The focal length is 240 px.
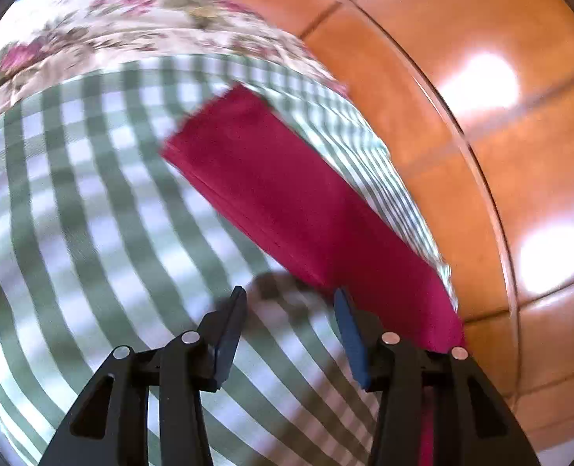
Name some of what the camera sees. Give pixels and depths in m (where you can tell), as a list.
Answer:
- floral fabric (106, 31)
- checked cloth (94, 226): 0.083 m

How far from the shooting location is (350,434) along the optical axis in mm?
131

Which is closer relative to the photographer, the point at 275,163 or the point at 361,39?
the point at 275,163

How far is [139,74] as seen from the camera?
0.116 m

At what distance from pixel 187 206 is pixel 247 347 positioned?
80mm

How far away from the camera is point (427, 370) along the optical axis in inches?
2.39

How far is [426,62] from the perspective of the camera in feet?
1.040

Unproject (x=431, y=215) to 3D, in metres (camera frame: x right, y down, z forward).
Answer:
(0.302, -0.037, 0.437)

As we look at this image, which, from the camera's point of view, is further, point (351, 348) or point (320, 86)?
point (320, 86)

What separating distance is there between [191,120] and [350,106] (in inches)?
11.90

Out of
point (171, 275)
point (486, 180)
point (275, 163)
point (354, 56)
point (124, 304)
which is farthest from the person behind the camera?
point (354, 56)

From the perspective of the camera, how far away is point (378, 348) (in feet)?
0.237

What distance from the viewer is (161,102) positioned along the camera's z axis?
12.5 cm

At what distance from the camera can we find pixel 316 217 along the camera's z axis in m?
0.176

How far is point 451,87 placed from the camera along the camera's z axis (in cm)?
31.1

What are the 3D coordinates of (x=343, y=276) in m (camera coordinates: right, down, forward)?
(0.041, 0.032, 0.170)

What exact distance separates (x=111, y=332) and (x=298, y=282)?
112 mm

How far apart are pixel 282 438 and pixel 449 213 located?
48.4cm
